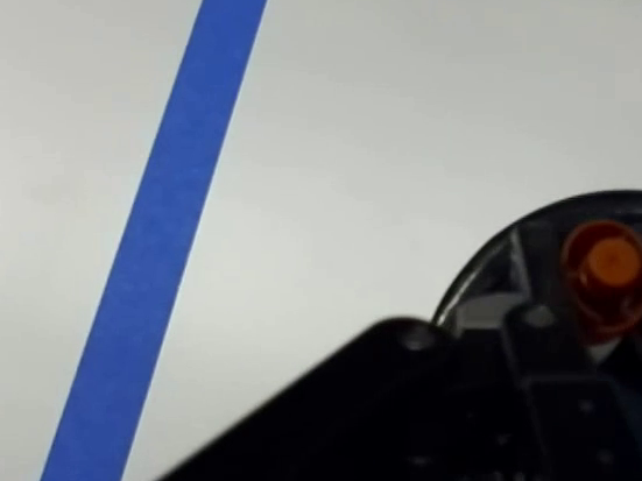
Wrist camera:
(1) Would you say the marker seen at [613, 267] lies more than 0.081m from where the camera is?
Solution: yes
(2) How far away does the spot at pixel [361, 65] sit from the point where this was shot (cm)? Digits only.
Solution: 31.3
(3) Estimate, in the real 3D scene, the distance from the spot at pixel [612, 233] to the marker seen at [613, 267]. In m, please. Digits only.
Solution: 0.012
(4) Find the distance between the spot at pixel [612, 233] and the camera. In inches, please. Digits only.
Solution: 6.0
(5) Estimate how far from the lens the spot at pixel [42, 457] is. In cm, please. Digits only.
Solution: 27.8
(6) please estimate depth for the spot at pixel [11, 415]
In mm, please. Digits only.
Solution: 283
